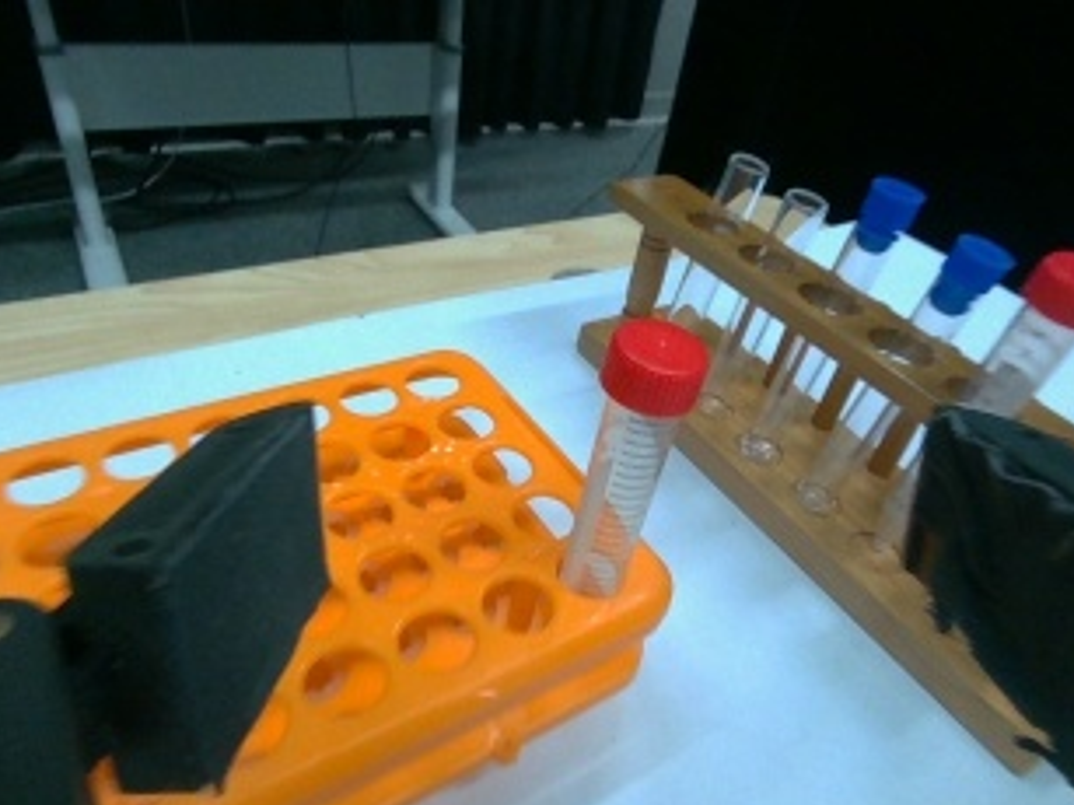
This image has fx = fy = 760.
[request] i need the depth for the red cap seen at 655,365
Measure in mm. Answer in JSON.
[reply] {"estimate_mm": 150}
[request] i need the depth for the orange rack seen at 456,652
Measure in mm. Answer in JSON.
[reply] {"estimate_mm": 178}
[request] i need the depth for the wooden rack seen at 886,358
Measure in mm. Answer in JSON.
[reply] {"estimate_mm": 233}
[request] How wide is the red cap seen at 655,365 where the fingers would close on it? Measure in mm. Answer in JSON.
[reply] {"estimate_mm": 19}
